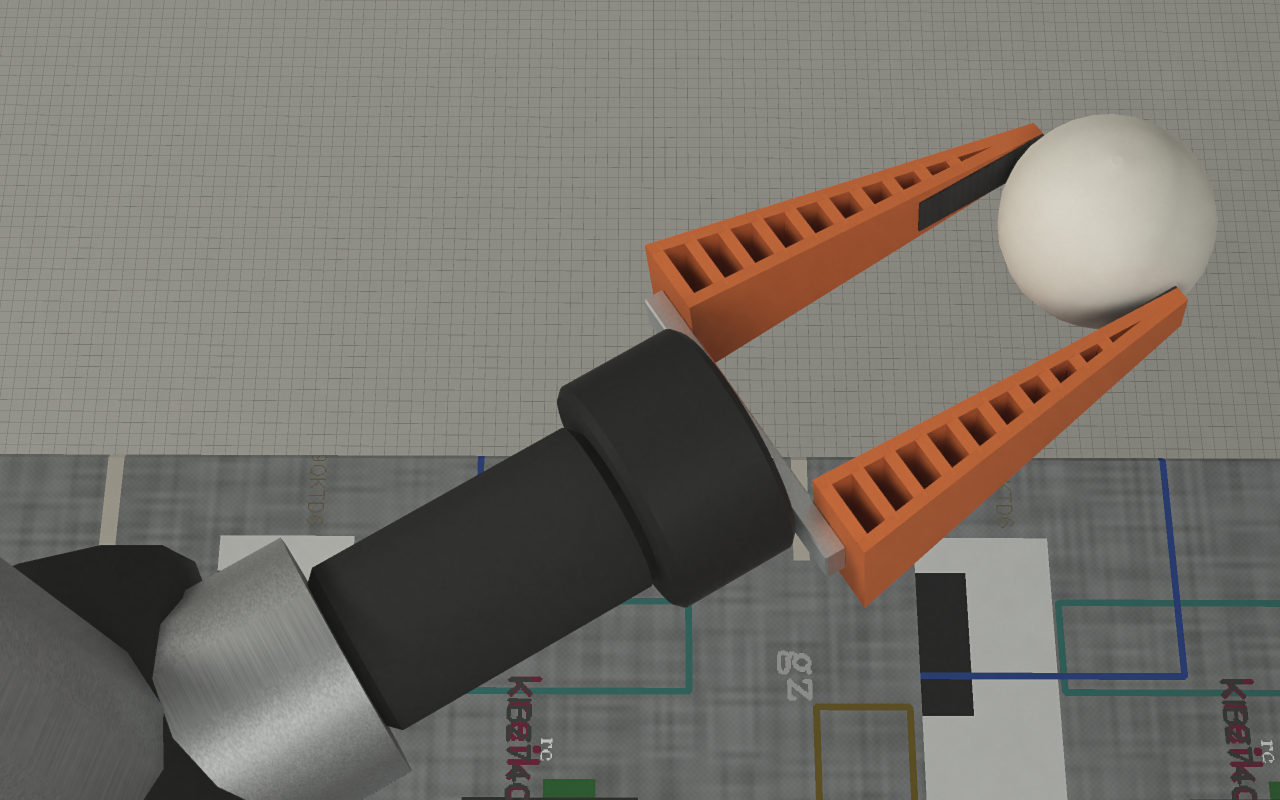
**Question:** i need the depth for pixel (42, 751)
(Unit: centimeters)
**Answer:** 41.2 cm.

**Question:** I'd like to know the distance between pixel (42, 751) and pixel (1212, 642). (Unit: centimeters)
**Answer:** 49.3 cm.

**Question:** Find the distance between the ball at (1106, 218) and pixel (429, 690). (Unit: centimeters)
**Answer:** 20.5 cm.

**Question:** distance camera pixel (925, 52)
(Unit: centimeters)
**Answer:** 159.0 cm.

